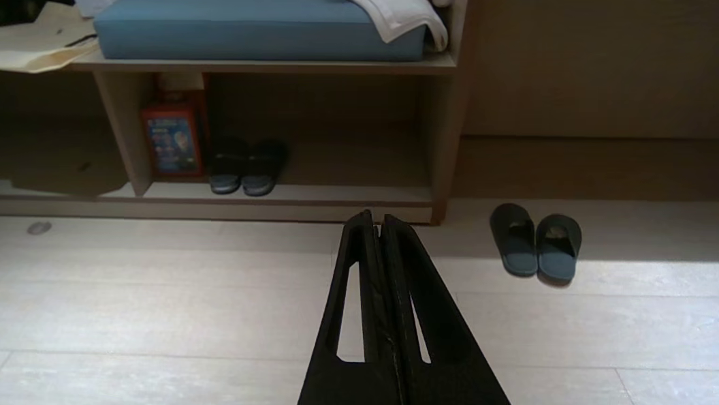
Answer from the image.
Input: The slipper near 513,226 width? Round it. Reply in plain English.
Output: Looks like 10 centimetres.
Input: From this vantage point, how far off is the slipper near 513,226? Round it. Reply in plain English.
Output: Roughly 115 centimetres from the viewpoint.
